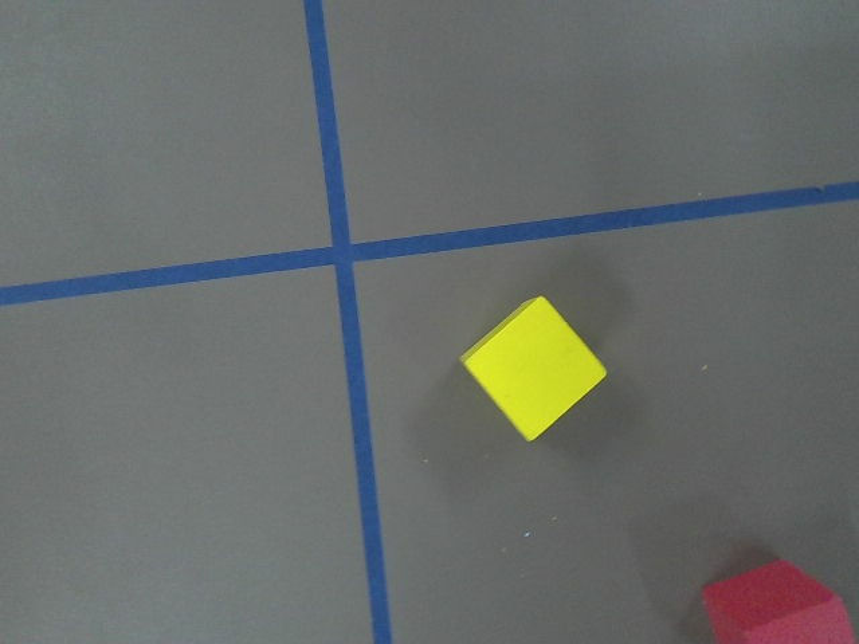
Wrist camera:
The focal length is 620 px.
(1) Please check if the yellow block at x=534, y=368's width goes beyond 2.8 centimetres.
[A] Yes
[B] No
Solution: [A] Yes
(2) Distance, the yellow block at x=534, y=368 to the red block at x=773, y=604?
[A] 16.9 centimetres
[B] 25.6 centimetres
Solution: [A] 16.9 centimetres
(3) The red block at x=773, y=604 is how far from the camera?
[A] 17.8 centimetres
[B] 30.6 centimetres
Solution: [B] 30.6 centimetres
